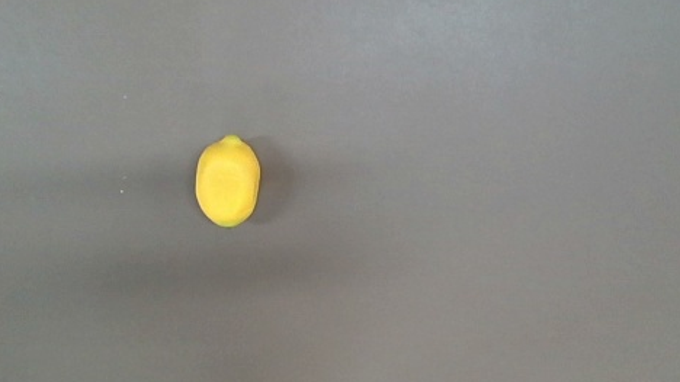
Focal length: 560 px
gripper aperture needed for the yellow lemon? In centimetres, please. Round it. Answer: 6 centimetres
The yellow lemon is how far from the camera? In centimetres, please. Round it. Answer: 52 centimetres
